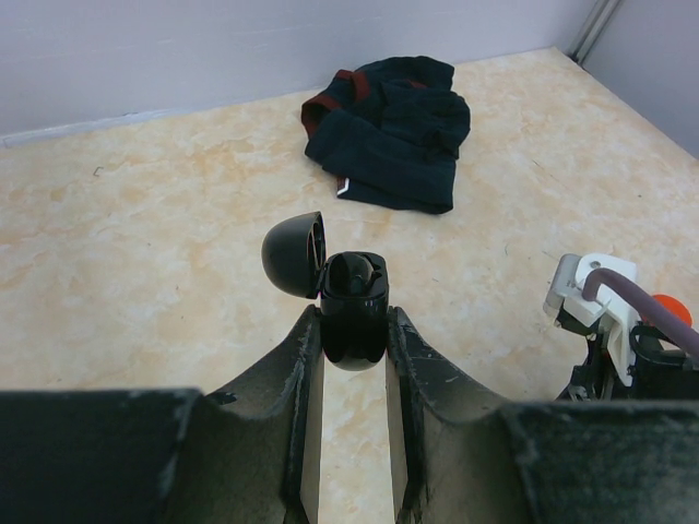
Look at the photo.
**Is the surface at [535, 322] more in the foreground than the surface at [94, 326]? Write 1 for yes and 0 for no.**
0

**In three-dimensional space, how far apart are the surface at [386, 331] and the surface at [94, 326]? [inches] Leave out the unit.**
13

**What is the depth value of the surface at [243, 498]? [inches] Leave out the unit.**
2

**closer one? the surface at [474, 413] / the surface at [511, 94]**
surface at [474, 413]

**From the camera, how far is the surface at [386, 331]? [inches] Leave out the unit.**
5

